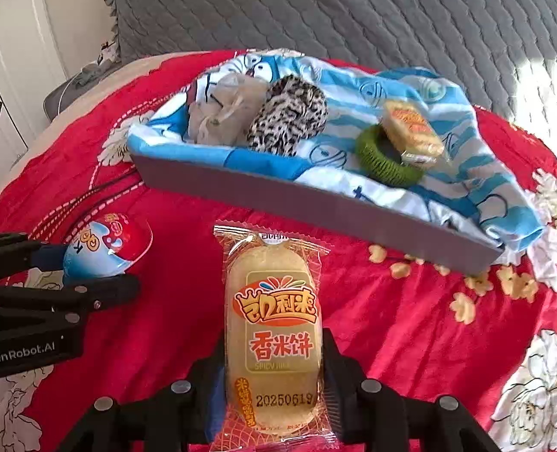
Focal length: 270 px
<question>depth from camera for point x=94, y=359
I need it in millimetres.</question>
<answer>around 123 millimetres</answer>
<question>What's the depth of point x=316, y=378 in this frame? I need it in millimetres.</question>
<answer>around 86 millimetres</answer>
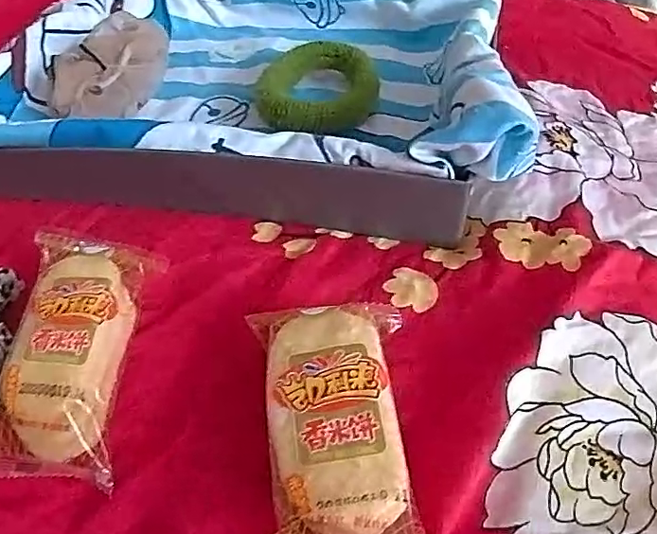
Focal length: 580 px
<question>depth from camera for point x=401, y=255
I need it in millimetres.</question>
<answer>around 255 millimetres</answer>
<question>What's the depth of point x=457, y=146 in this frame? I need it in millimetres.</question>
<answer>around 228 millimetres</answer>
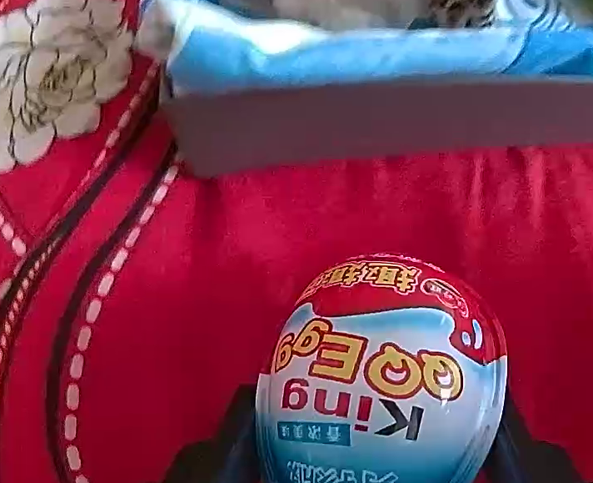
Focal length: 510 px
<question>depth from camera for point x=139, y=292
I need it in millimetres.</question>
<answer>around 152 millimetres</answer>
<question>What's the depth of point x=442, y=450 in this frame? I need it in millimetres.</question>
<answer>around 84 millimetres</answer>
